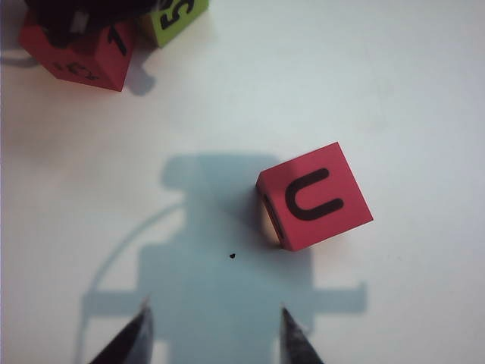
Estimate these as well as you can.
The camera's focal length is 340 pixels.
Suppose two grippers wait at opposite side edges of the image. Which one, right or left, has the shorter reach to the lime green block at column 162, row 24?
Left.
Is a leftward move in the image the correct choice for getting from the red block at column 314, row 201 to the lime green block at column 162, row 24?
Yes.
